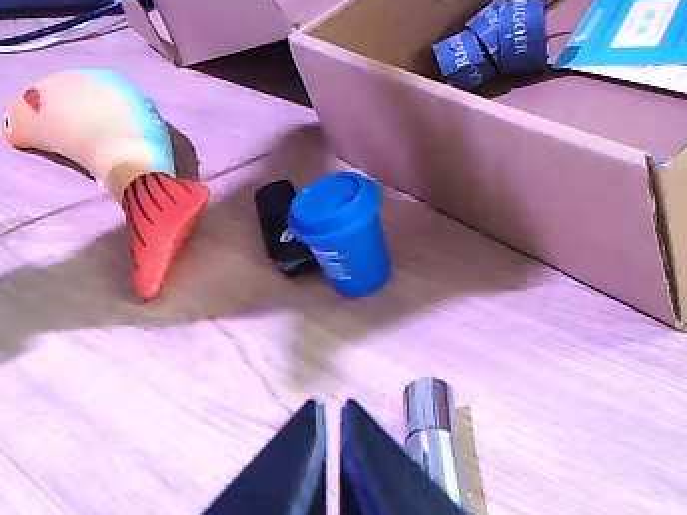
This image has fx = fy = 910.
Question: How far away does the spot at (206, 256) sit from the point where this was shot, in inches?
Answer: approximately 16.4 inches

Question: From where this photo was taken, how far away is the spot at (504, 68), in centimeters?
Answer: approximately 43.3 centimeters

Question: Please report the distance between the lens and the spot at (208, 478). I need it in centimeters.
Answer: approximately 31.5 centimeters

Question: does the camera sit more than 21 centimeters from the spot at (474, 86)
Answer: yes

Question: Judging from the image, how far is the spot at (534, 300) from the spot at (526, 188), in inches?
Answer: approximately 1.7 inches

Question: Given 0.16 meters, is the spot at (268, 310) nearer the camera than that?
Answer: no

